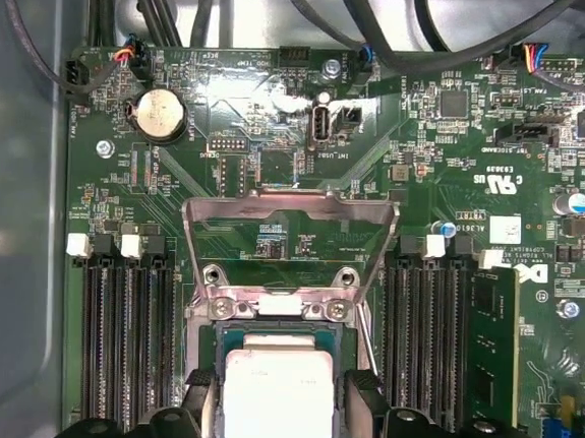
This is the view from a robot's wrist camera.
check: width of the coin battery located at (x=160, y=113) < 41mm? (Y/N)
Y

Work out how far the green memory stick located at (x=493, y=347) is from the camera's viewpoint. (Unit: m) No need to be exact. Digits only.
0.15

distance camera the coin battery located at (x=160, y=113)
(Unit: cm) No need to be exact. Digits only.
16

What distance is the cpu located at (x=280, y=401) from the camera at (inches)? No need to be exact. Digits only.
6

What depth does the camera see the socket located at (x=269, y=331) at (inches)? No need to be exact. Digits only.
6

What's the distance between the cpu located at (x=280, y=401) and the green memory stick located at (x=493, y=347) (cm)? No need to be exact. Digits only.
8

